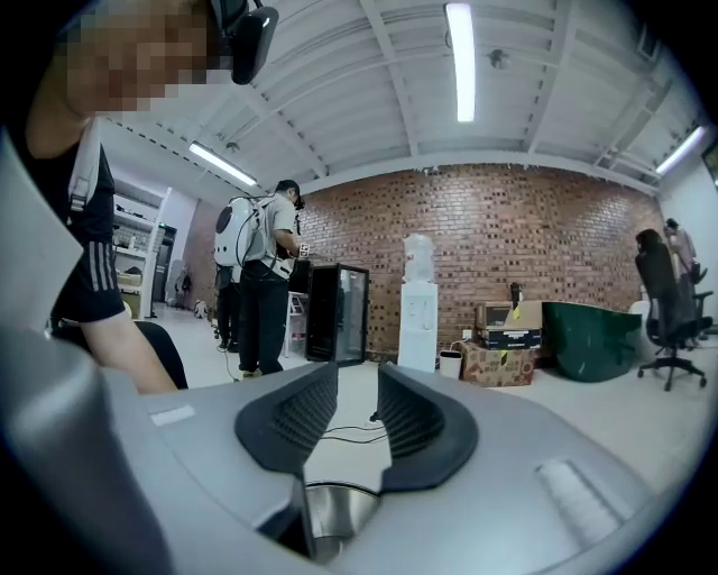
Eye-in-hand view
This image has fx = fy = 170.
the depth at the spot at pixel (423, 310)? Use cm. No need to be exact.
135cm
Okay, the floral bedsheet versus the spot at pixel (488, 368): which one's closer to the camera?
not in this picture
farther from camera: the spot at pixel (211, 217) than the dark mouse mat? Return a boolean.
dark mouse mat not found
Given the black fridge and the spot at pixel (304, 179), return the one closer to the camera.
the black fridge
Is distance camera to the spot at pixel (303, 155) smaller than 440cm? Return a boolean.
true
